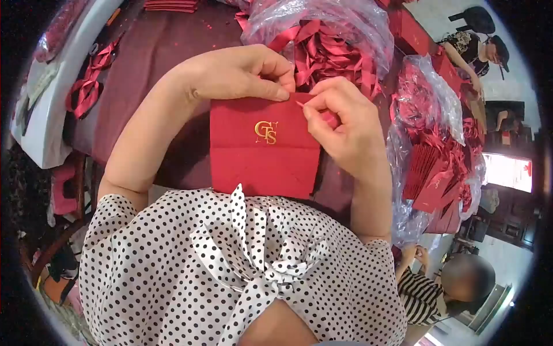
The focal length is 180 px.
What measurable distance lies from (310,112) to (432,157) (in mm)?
369

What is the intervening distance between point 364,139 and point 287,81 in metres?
0.101

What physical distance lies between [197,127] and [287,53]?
0.585 ft

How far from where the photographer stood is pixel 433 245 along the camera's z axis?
1.992 meters

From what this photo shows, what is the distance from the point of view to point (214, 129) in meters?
0.195

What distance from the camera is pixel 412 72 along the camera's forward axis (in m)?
0.301

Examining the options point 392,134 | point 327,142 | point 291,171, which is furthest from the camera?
point 392,134

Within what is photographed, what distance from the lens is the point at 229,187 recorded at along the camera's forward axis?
22.1 cm

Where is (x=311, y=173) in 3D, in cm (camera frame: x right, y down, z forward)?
(4.8, 0.2, 23.8)

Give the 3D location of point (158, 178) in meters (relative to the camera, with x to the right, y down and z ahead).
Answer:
(-0.198, 0.010, 0.248)

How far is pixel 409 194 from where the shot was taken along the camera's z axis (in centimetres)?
38.0

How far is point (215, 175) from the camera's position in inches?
8.39

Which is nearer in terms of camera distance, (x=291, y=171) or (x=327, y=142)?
(x=327, y=142)

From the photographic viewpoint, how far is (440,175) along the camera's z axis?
0.308 meters

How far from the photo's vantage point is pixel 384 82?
34.3 centimetres

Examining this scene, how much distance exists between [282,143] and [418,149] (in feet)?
1.273

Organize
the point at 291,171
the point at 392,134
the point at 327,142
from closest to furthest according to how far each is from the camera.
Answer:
the point at 327,142 → the point at 291,171 → the point at 392,134

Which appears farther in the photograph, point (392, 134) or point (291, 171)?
point (392, 134)

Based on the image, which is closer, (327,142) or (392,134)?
(327,142)

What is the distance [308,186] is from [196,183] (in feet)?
0.561

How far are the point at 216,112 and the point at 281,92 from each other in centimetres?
7.9

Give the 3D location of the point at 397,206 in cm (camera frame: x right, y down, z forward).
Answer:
(29.0, 8.1, 34.3)

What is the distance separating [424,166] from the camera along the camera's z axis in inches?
12.85
